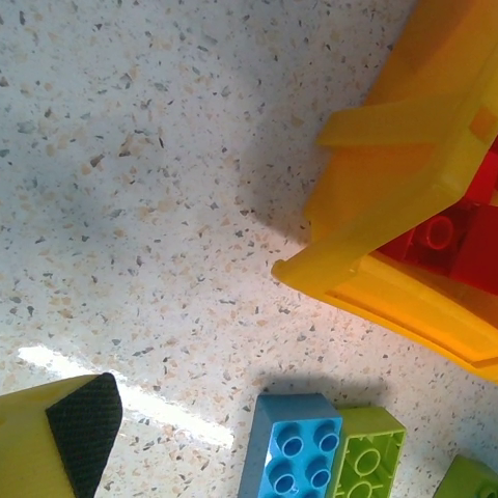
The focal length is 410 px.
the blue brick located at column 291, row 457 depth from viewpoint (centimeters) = 15.2
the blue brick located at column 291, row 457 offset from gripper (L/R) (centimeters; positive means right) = -0.8
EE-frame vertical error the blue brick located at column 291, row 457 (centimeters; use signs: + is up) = -6.7
